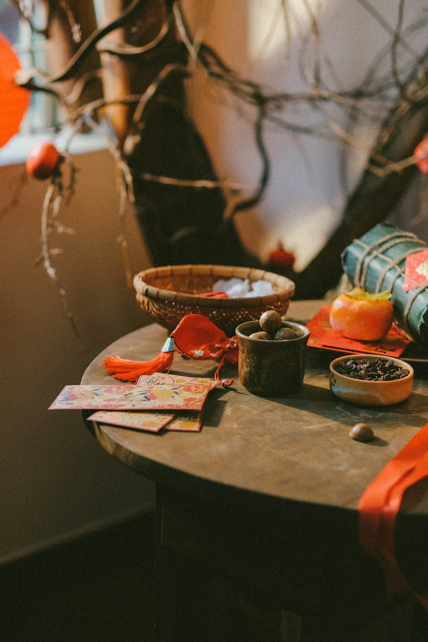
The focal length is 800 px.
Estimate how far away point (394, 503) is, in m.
0.711
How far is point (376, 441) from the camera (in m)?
0.815
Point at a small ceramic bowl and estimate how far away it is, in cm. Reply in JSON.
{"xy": [369, 387], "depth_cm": 87.5}
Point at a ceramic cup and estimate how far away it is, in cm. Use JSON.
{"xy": [271, 361], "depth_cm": 89.6}
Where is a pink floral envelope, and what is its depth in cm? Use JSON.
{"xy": [133, 396], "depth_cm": 88.1}
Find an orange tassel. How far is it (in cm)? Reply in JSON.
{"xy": [141, 367], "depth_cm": 96.8}
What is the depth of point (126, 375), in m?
0.956
